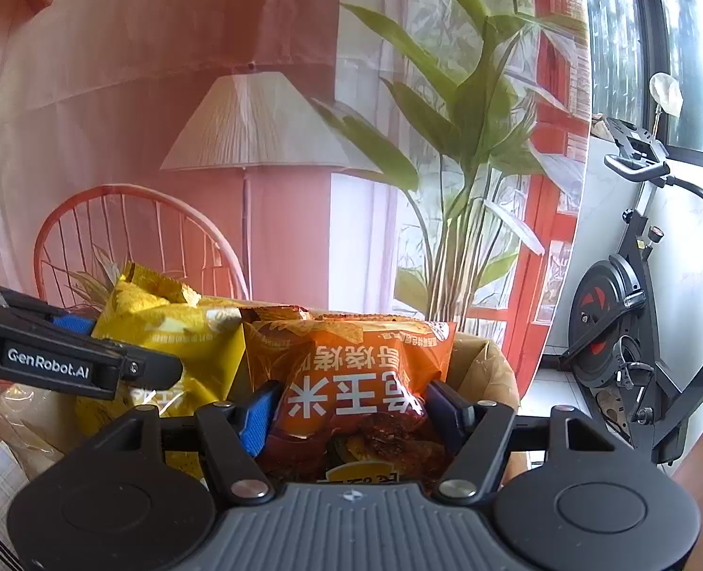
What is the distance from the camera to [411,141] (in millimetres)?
418

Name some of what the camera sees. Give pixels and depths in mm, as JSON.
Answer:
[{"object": "orange corn chips bag", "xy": [356, 388], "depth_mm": 118}, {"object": "exercise bike", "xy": [630, 326], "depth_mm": 864}, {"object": "yellow bag", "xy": [175, 331], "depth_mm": 182}, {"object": "open cardboard box", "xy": [493, 378], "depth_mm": 202}]

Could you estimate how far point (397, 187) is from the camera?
17.33 inches

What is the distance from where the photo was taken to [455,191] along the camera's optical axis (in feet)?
1.456

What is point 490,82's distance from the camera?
385 mm

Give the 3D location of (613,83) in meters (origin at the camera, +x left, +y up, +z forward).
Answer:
(-1.264, 1.002, 1.154)

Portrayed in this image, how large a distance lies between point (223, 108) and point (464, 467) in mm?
440

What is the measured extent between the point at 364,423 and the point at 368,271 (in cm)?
37.8

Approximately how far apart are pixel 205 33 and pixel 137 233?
11.15 inches

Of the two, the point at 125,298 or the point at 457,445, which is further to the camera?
the point at 125,298

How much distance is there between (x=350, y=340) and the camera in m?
0.129

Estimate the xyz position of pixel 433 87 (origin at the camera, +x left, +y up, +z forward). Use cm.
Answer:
(-10.2, 25.1, 38.9)

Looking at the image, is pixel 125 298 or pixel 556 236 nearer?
pixel 125 298

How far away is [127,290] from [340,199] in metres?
0.297

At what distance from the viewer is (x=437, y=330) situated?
0.140 m

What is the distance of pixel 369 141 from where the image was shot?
1.356 ft

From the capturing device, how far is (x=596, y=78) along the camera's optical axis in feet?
3.870
